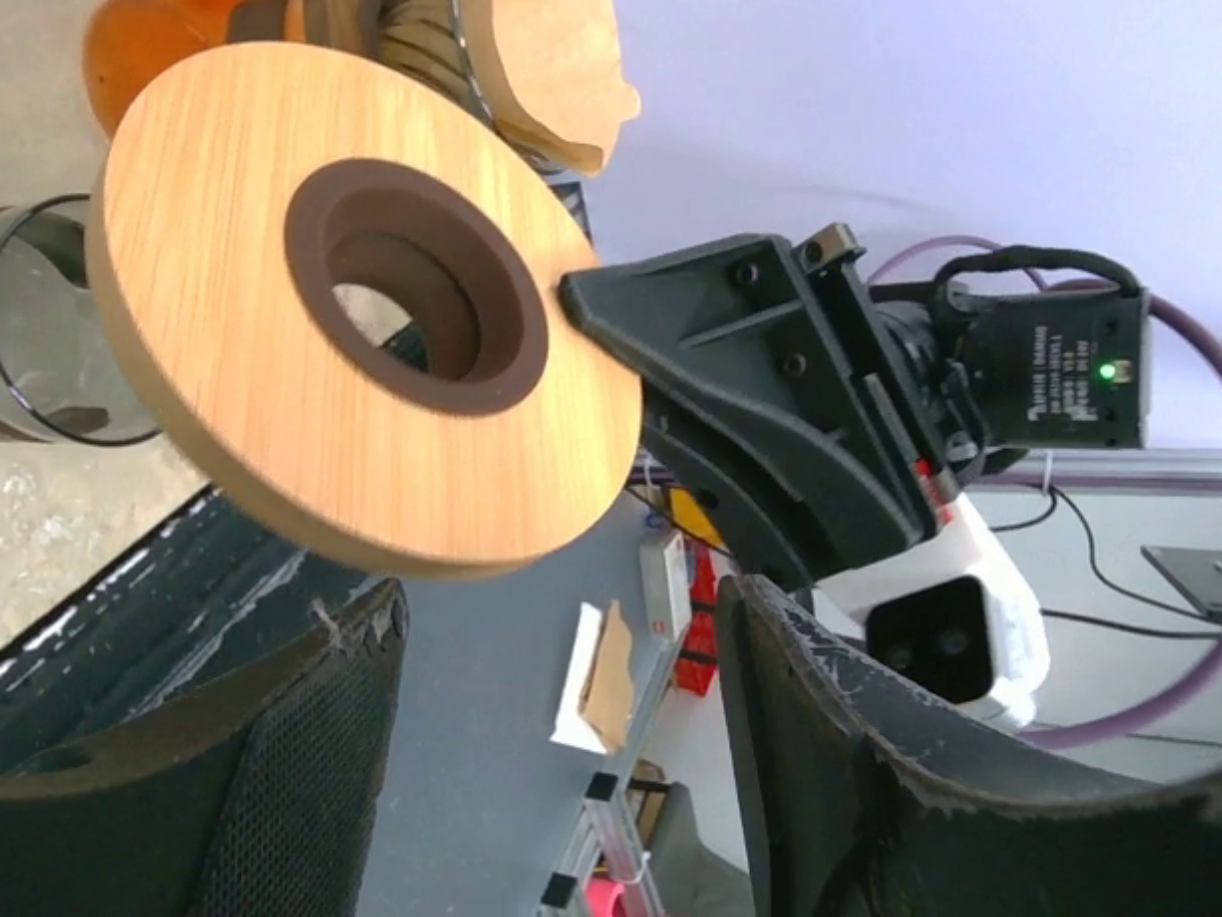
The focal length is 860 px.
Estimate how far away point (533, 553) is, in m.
0.165
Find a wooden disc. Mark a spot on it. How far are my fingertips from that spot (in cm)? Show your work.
Where the fingertips would meet: at (577, 591), depth ≈ 14.8 cm
Wooden disc: at (425, 473), depth ≈ 15.4 cm
Forward = object depth − fingertip depth = 15.4 − 14.8 = 0.6 cm
Right of the fingertips ≈ -2.8 cm
Down from the fingertips ≈ -2.0 cm
Straight-line distance = √(forward² + right² + down²) = √(0.6² + (-2.8)² + (-2.0)²) = 3.5 cm
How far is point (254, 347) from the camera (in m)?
0.140
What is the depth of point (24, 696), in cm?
34.5
